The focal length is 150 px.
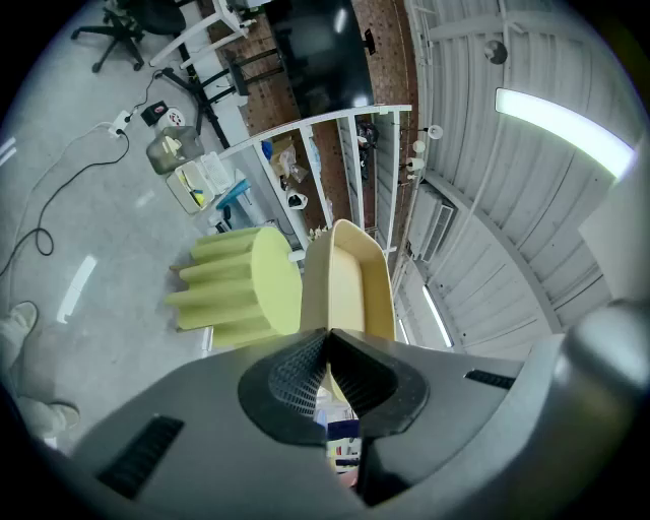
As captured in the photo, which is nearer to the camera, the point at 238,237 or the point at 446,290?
the point at 238,237

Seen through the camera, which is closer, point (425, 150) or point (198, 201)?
point (198, 201)

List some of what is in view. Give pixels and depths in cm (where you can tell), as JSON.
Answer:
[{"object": "table", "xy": [249, 287], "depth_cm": 57.5}, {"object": "container", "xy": [358, 284]}]

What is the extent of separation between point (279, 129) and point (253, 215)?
1011mm

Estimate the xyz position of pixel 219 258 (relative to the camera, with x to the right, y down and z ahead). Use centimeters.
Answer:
(-49.3, 0.3, 63.5)

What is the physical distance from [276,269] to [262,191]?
1.907 metres

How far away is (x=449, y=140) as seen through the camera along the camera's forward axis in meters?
1.571

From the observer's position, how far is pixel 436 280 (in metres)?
3.004

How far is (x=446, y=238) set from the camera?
241.7 centimetres

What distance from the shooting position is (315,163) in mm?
1385

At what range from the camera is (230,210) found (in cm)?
152.5

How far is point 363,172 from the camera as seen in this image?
1594mm

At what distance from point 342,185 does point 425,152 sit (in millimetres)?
1443

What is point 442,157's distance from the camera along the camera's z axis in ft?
6.136

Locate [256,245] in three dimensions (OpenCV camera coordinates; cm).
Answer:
(-31.6, -5.7, 66.6)

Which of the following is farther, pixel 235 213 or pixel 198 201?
pixel 235 213

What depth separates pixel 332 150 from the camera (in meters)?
1.906

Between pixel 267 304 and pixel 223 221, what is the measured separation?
88.0 centimetres
